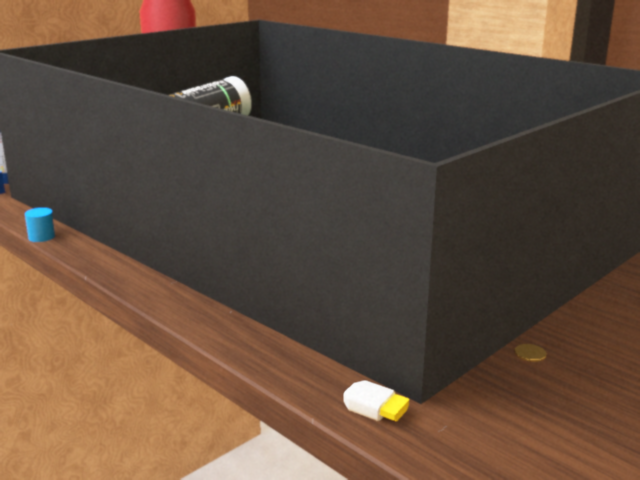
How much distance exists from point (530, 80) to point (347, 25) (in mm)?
3487

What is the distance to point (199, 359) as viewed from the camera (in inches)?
23.43

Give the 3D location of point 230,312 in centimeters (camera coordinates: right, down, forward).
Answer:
(-7.5, 6.1, 64.8)

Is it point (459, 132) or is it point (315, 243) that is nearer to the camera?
point (315, 243)

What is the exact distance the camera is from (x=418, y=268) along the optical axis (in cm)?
49.4

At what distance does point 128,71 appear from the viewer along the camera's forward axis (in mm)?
970

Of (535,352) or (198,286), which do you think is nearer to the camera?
(535,352)

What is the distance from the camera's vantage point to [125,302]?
0.67 metres

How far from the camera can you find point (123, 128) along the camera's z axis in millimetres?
693

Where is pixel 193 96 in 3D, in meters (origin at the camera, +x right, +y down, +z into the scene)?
(-0.145, -0.165, 0.883)

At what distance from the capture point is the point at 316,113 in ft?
3.52

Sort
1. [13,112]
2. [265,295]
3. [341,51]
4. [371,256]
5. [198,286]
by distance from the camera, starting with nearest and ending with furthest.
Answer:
[371,256]
[265,295]
[198,286]
[13,112]
[341,51]

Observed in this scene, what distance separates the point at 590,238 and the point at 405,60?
1.233 ft

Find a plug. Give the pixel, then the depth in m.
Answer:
(375, 401), 0.508 m

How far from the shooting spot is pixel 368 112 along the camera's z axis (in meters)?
1.01

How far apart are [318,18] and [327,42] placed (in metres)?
3.40

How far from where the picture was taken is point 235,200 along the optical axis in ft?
1.99

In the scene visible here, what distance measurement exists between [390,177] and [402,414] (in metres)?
0.16
